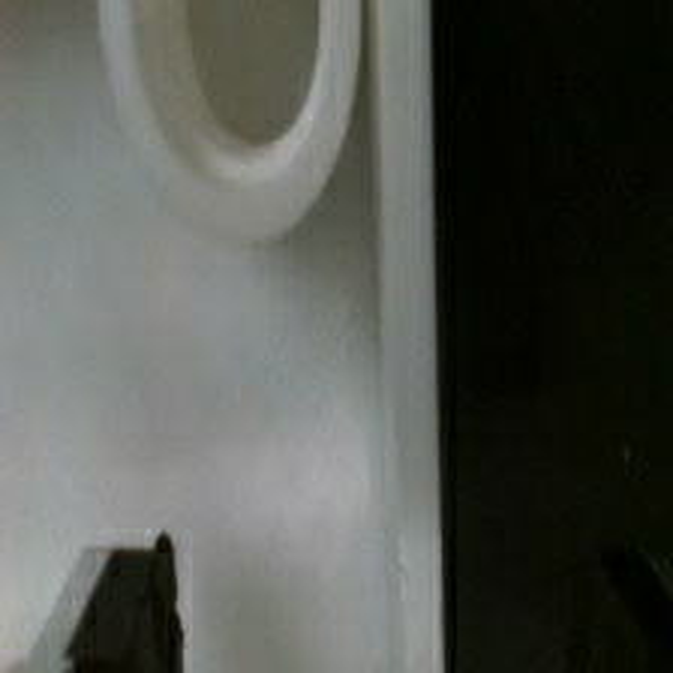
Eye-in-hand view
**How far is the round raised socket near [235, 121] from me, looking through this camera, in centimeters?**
9.2

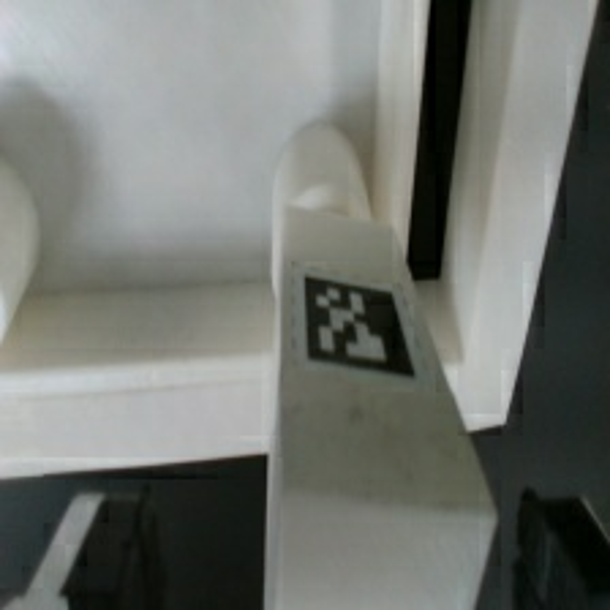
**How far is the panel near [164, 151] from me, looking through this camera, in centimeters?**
14.7

